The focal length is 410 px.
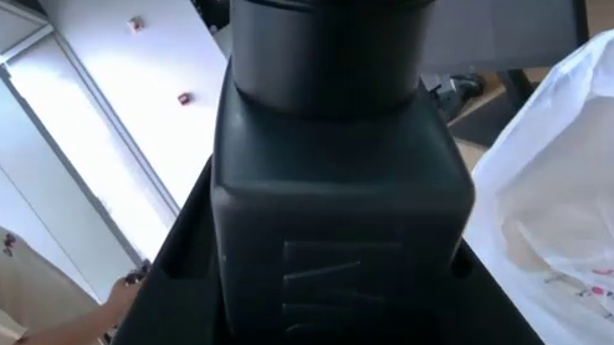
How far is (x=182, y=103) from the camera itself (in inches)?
132.30

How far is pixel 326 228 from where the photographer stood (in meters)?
0.06

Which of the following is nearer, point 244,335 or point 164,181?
point 244,335

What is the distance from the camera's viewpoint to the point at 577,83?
0.41m

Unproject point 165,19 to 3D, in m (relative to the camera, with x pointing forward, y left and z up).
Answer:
(3.202, 1.151, 1.249)

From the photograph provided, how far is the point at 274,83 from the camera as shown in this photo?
0.06 meters

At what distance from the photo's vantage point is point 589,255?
363mm

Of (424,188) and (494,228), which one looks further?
(494,228)

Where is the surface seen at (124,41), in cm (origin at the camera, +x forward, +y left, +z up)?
(318.5, 148.9, 107.1)

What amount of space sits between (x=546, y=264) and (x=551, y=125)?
0.491ft

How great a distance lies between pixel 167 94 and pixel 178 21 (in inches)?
23.72

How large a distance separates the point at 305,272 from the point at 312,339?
2.0 cm

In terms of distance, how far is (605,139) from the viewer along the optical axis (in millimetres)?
430

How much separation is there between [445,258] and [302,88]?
34 mm

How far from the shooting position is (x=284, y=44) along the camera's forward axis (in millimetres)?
60

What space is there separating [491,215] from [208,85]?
3.22m

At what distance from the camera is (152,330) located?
68 mm

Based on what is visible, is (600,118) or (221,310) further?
(600,118)

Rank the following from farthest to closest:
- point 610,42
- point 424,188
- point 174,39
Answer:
point 174,39 > point 610,42 > point 424,188

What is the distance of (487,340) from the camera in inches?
2.82

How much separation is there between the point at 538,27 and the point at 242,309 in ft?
2.15

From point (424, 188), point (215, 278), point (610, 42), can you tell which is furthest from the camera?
point (610, 42)

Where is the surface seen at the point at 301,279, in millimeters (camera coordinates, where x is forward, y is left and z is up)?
(65, 1, -17)
